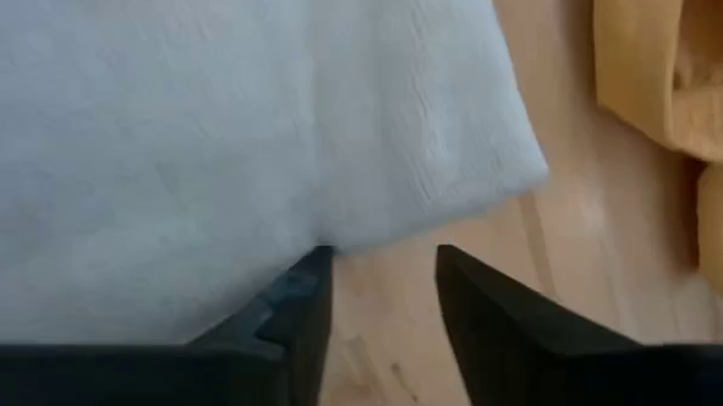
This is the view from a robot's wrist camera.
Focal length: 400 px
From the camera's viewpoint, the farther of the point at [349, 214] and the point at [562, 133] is the point at [562, 133].
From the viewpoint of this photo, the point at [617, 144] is 197 mm away.
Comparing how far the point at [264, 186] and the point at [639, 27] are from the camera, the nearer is the point at [264, 186].
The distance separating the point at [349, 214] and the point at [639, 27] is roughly 136 mm.
